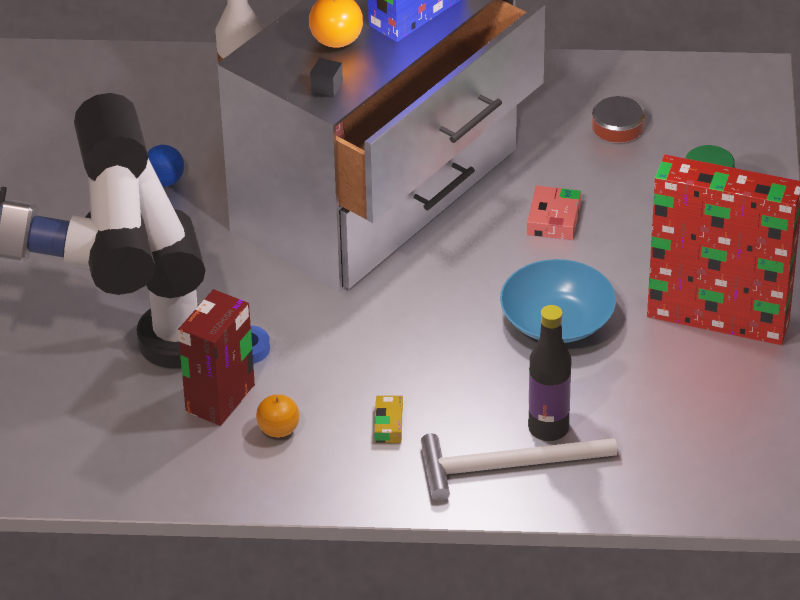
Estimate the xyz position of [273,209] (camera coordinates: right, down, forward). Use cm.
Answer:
(-19.3, -13.8, 458.4)

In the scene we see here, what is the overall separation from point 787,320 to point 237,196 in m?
0.864

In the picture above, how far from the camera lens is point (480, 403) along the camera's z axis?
4416 mm

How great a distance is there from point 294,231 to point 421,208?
8.35 inches

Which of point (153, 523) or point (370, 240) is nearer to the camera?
point (153, 523)

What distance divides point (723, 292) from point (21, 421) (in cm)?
105.5

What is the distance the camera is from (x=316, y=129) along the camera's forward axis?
439.3 centimetres

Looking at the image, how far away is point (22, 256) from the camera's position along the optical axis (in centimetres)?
421.5

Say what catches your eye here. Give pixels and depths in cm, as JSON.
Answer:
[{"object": "bottle", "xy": [549, 380], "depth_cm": 427.2}, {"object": "ball", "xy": [166, 164], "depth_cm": 473.0}]

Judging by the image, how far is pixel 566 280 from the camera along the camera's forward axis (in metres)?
4.573

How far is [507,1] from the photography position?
463.0 centimetres

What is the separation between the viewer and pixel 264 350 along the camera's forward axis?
14.699 ft

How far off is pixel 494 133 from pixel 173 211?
0.637 metres

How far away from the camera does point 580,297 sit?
4562mm

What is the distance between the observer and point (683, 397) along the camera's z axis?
4418mm

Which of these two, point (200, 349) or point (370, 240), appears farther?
point (370, 240)

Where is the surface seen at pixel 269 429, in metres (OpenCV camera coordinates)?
(-0.189, 0.187, 4.341)
